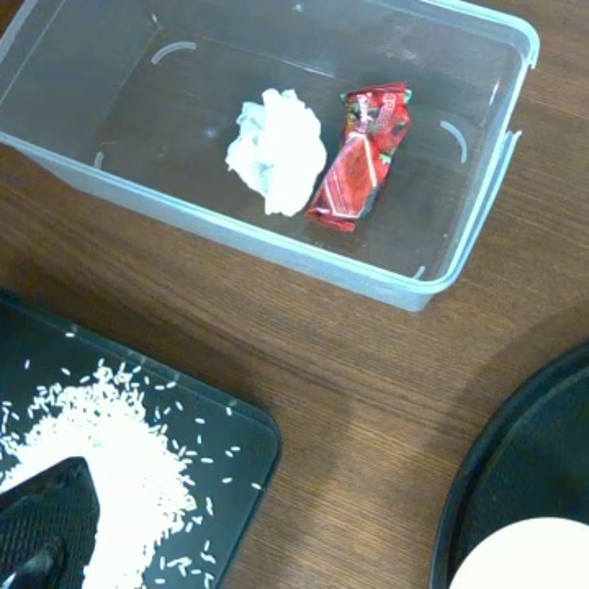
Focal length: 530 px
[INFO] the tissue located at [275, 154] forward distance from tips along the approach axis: 31cm
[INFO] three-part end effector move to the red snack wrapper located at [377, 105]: Right by 1cm; up by 3cm; forward by 35cm
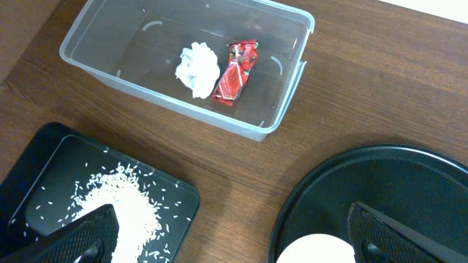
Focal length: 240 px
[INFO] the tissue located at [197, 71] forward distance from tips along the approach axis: 31cm
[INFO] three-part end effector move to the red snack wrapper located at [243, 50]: Right by 1cm; up by 2cm; forward by 34cm
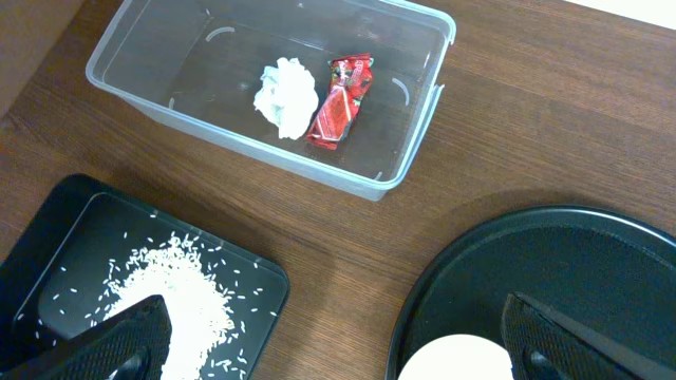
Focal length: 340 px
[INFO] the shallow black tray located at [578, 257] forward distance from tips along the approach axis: 22cm
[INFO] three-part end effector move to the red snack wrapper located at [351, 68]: Right by 1cm; up by 3cm; forward by 35cm
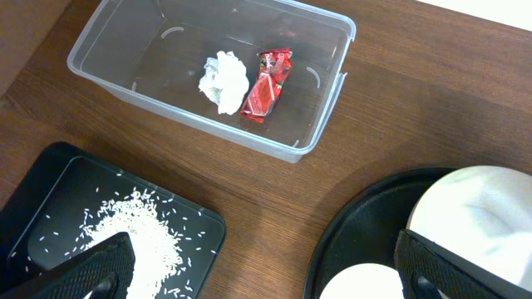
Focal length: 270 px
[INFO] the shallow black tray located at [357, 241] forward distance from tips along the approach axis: 19cm
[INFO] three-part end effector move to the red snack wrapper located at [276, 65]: Right by 1cm; up by 1cm; forward by 34cm
